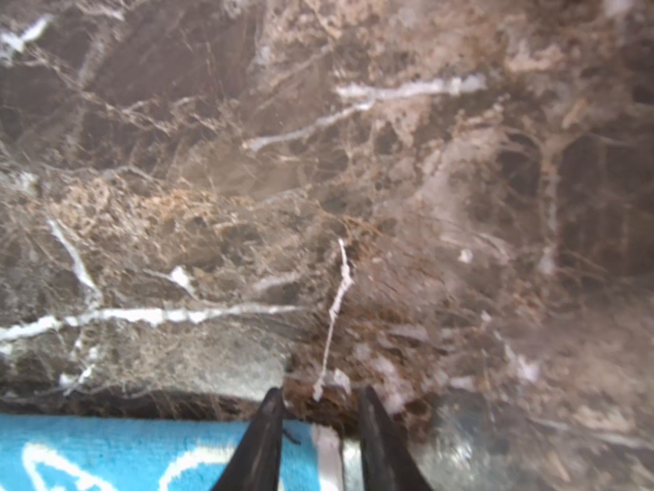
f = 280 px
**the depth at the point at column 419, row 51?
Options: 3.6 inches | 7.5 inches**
3.6 inches

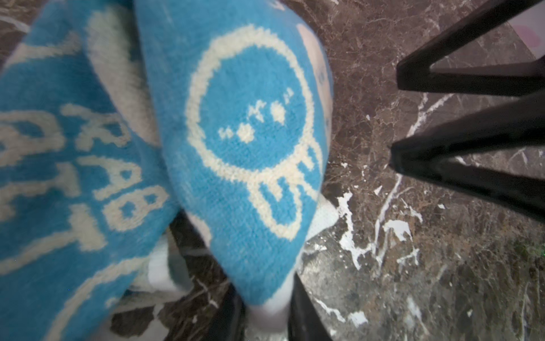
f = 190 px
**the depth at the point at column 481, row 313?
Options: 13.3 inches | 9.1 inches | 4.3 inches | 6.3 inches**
6.3 inches

